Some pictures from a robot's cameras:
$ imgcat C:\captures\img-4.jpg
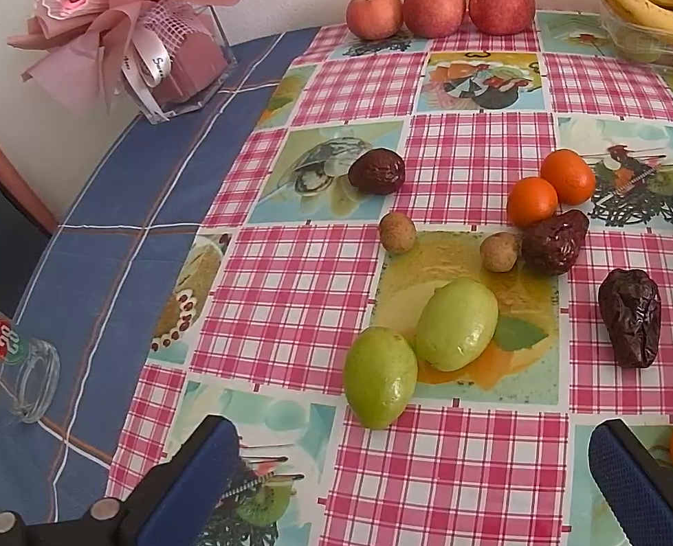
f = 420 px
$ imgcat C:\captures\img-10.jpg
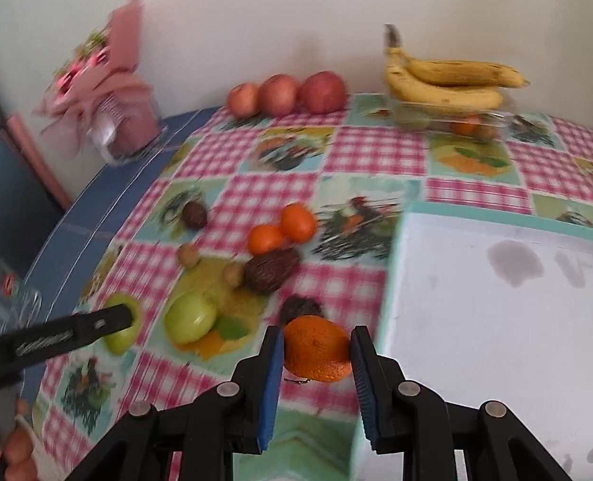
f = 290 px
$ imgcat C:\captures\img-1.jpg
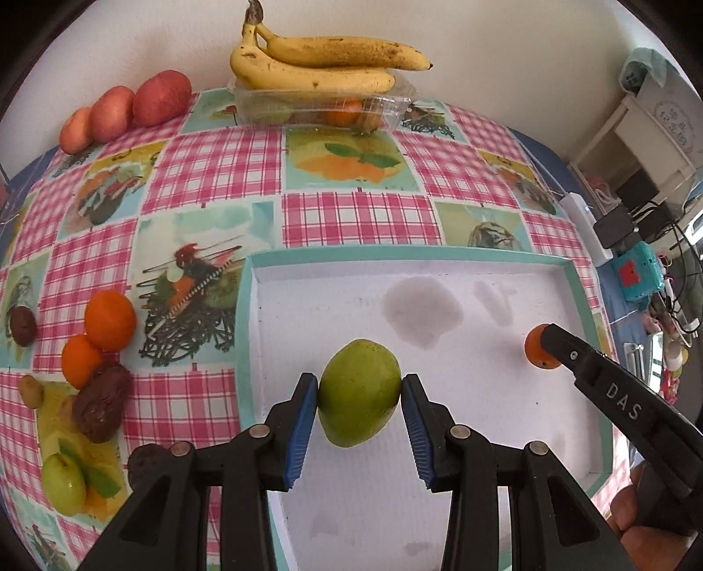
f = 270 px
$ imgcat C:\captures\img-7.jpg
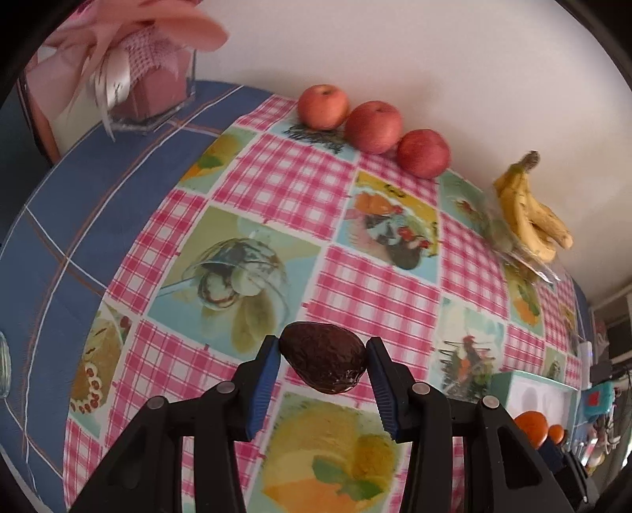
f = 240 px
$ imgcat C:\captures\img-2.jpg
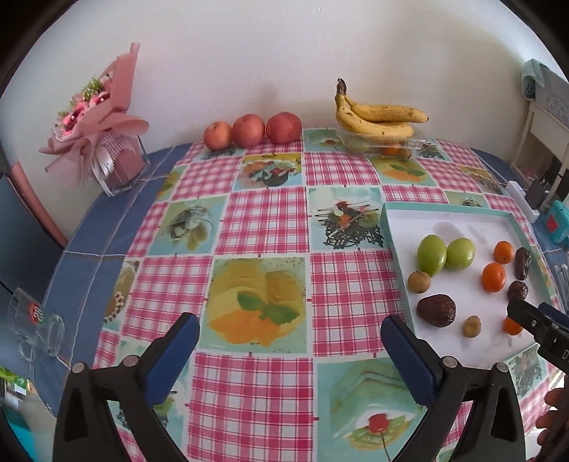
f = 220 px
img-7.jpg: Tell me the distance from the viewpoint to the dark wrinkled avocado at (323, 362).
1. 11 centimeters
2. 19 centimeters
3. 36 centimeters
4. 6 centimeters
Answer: 1
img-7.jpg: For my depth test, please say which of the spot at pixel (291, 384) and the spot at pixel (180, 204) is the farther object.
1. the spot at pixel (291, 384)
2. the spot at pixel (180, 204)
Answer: 2
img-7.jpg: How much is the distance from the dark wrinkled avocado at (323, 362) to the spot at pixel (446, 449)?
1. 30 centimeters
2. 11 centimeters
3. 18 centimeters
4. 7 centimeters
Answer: 4
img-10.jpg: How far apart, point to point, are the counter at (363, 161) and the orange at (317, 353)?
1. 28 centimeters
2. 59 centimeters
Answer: 1
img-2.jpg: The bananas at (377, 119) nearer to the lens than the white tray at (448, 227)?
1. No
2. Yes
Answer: 1
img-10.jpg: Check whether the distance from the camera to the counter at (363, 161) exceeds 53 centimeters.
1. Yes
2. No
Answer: 2
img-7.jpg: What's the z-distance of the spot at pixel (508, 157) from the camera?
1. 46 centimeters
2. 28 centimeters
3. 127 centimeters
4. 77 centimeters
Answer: 2
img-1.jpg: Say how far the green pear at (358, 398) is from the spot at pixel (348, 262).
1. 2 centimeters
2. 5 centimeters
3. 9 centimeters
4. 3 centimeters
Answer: 3
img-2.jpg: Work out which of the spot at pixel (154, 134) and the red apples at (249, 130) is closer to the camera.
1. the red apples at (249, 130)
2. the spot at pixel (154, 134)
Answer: 1
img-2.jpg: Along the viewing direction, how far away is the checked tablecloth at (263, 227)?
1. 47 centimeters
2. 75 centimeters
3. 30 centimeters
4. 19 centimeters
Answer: 3
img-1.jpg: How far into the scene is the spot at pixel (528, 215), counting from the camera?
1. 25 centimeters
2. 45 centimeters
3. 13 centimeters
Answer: 1
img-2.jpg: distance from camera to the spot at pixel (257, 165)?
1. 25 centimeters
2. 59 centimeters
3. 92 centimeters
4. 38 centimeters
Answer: 4
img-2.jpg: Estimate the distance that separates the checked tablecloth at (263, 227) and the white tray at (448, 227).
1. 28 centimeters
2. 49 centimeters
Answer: 1
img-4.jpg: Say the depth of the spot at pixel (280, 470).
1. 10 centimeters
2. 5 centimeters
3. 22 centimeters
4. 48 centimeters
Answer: 3
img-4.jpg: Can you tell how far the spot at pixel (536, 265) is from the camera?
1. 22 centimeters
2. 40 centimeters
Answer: 1
